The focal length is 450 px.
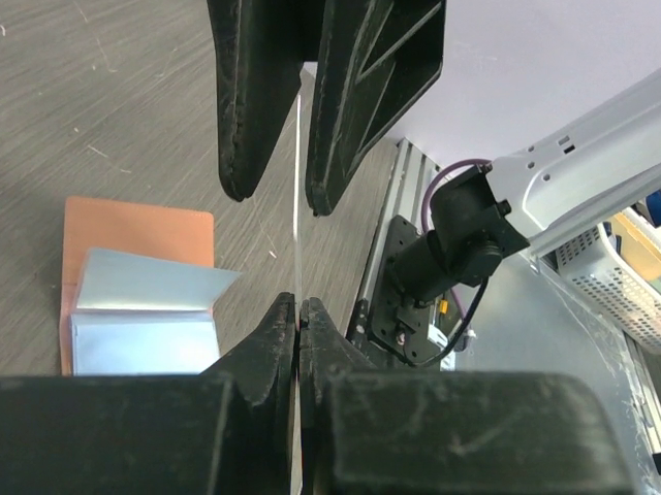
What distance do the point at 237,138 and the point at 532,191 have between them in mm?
312

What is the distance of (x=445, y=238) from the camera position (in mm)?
420

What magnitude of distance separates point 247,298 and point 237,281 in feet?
0.06

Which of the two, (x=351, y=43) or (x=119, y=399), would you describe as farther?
(x=351, y=43)

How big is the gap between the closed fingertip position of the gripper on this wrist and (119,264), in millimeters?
150

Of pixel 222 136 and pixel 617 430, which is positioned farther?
pixel 617 430

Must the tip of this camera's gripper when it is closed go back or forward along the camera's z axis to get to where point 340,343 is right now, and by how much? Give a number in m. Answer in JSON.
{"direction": "back", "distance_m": 0.052}

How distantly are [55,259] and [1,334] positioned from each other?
60 millimetres

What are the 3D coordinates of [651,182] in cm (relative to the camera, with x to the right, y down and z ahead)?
(45.3, -9.3, 65.5)

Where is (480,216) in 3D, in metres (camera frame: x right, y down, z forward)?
(0.129, -0.027, 0.395)

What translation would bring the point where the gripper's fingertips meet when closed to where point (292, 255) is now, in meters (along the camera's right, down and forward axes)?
(-0.025, -0.011, 0.277)

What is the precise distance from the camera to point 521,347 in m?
0.59

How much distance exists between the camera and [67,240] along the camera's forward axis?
269mm

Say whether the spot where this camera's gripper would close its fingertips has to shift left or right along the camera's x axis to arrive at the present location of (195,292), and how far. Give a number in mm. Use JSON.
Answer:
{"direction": "left", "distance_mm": 80}

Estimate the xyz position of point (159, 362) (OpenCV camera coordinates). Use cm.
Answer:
(-11.0, 7.4, 28.0)

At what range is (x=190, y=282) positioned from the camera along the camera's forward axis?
0.28 m

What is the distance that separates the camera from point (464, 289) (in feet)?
1.88

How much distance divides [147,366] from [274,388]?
239 mm

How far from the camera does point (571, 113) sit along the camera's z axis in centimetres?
65.3

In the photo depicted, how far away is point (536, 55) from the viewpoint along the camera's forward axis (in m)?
0.61

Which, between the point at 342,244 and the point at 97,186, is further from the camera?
the point at 342,244

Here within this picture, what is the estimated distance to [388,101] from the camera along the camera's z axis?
0.15 meters

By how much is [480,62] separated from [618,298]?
0.46 metres

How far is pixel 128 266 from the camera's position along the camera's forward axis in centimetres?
25.3

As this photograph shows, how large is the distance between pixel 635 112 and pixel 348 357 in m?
0.35

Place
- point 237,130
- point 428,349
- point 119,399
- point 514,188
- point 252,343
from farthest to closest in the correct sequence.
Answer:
1. point 428,349
2. point 514,188
3. point 237,130
4. point 252,343
5. point 119,399

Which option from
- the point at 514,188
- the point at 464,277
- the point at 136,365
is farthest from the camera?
the point at 464,277
